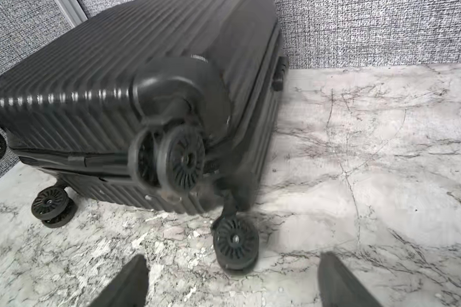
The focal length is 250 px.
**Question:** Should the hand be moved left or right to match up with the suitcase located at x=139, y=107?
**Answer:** Pretty sure it's left.

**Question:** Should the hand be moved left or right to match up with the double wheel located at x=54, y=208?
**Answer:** Pretty sure it's left.

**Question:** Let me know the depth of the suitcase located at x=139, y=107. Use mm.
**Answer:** About 220 millimeters.

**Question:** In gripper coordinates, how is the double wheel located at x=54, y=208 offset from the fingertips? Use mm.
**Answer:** Go 296 millimeters to the left, 197 millimeters down and 240 millimeters forward.

